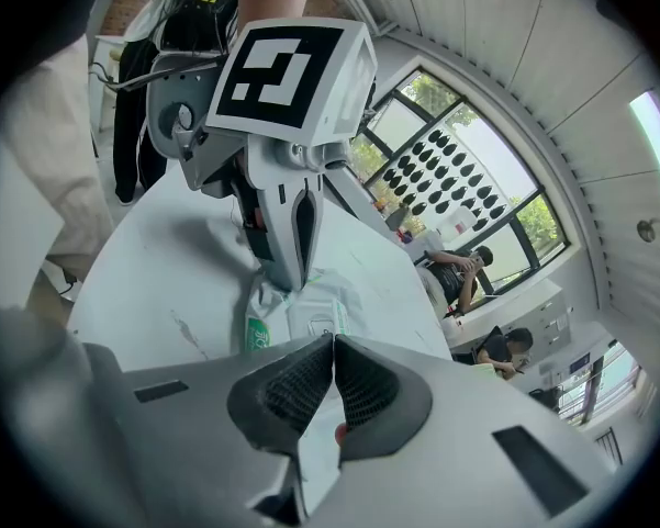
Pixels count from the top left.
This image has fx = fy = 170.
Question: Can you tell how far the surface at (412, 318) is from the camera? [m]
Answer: 0.378m.

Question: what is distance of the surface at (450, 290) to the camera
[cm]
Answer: 129.4cm.

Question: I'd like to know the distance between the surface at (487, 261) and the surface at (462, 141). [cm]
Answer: 179.1cm.

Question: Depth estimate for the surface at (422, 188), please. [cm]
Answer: 210.4cm.

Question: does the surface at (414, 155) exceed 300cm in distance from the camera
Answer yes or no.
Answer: No.

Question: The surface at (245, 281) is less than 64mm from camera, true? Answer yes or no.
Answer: No.

